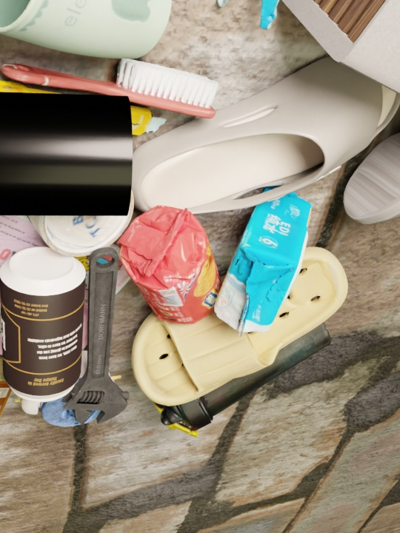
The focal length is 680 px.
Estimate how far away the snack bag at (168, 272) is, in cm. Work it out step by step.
Edges: (143, 213), (205, 316)
Actual span parallel to the image plane ~ 11.3 cm
Span in pixels = sqrt((205 - 143)**2 + (316 - 213)**2) = 120 px
Distance = focal length * actual span / span in pixels = 680 * 11.3 / 120 = 64.0 cm
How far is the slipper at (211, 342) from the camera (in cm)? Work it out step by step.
Edges: (133, 374), (348, 281)
Actual span parallel to the image plane ~ 25.0 cm
Span in pixels = sqrt((348 - 133)**2 + (374 - 281)**2) = 234 px
Distance = focal length * actual span / span in pixels = 680 * 25.0 / 234 = 72.6 cm
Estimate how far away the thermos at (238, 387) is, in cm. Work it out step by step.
Edges: (162, 421), (331, 340)
Actual span parallel to the image plane ~ 22.3 cm
Span in pixels = sqrt((331 - 162)**2 + (421 - 340)**2) = 187 px
Distance = focal length * actual span / span in pixels = 680 * 22.3 / 187 = 81.1 cm
